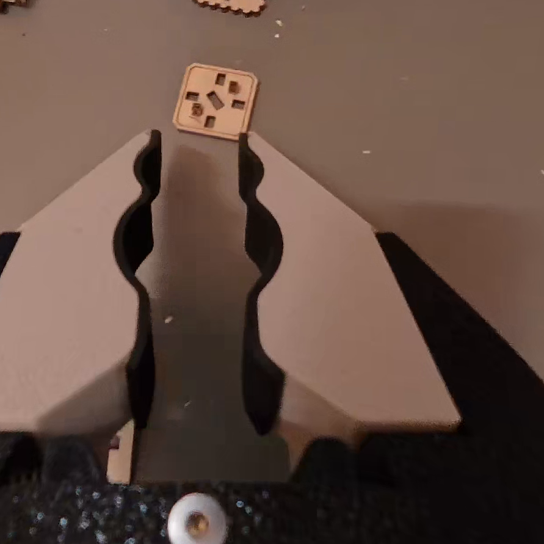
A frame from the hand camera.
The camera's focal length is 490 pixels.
Please tell me the depth of the spot at (462, 104) as seen from the camera. Use centimetres. Digits only.
16.9
Please tell me the depth of the spot at (292, 416) as seen from the camera. Use centimetres. Digits only.
7.6
Please tell me the depth of the spot at (17, 171) as seen from the camera. Use centimetres. Digits only.
15.8
Please tell me the depth of the spot at (50, 146) as seen from the camera. Use centimetres. Digits only.
15.9
